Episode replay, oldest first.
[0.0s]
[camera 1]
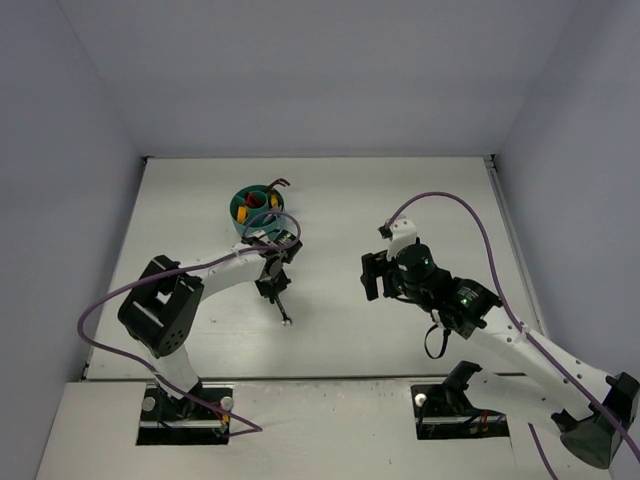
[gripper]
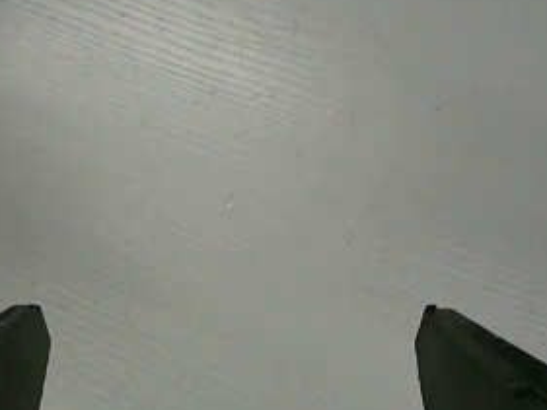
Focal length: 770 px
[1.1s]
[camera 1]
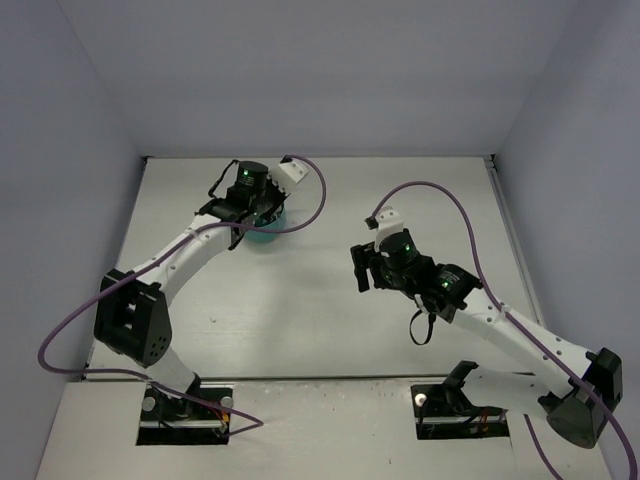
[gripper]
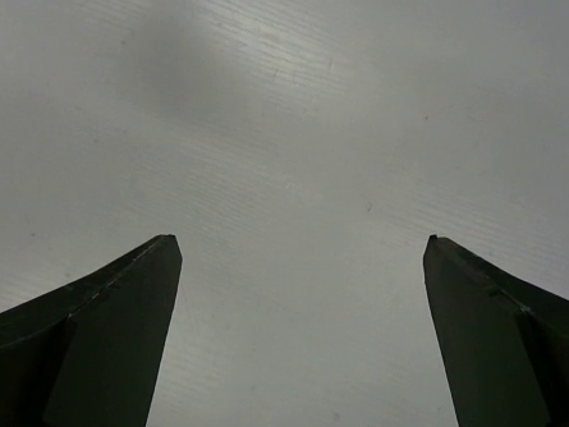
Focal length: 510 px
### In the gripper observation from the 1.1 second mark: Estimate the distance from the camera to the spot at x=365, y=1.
Approximately 31.7 cm.

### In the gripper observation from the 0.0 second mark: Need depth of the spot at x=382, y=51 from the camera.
The depth is 34.1 cm.

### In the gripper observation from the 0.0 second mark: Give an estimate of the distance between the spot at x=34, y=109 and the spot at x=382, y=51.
It's about 15.7 cm.

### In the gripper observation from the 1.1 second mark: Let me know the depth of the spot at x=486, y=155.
I'd estimate 31.2 cm.

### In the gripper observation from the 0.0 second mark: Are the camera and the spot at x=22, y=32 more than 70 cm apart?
No

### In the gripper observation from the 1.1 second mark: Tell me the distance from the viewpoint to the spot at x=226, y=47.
32.3 cm.

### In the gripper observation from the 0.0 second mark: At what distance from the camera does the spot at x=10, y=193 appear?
It's about 33.5 cm away.

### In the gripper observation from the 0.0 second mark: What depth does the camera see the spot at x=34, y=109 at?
It's 34.0 cm away.

